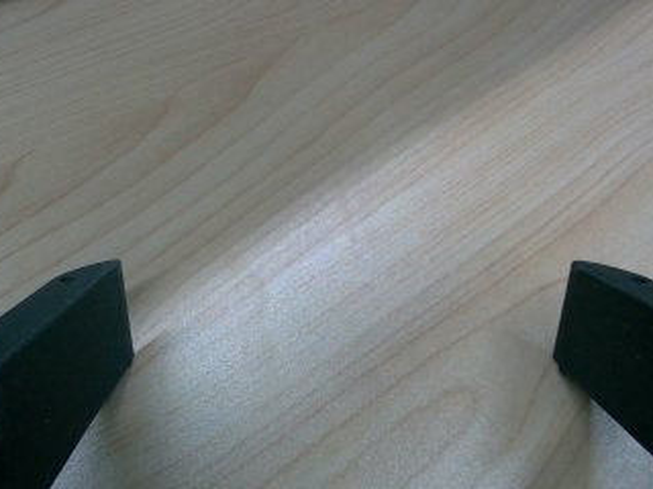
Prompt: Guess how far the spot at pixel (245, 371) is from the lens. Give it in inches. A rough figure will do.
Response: That's 5 in.

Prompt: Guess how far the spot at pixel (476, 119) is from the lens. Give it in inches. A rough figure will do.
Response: That's 8 in.

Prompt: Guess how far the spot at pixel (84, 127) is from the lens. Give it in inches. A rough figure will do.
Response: That's 7 in.

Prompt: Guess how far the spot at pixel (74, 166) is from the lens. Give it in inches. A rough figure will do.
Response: That's 7 in.

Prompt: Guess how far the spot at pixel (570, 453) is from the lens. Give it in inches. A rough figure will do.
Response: That's 5 in.

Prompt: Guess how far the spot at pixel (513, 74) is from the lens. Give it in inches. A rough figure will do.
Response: That's 8 in.

